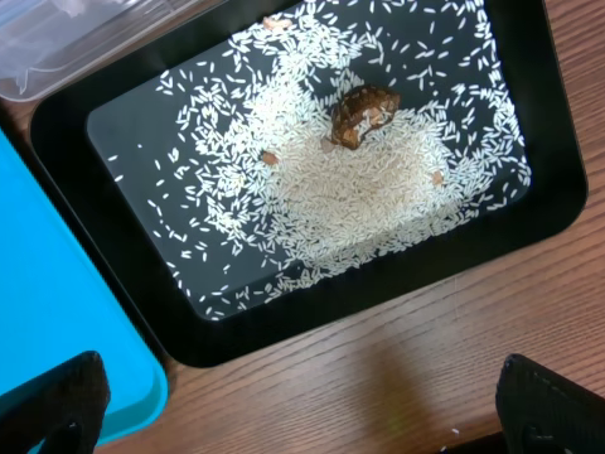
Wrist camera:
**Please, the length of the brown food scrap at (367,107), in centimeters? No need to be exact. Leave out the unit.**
4

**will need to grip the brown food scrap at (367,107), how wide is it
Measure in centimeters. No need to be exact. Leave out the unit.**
3

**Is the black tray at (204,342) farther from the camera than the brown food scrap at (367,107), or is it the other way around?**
black tray

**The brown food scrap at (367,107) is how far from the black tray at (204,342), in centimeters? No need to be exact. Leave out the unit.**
19

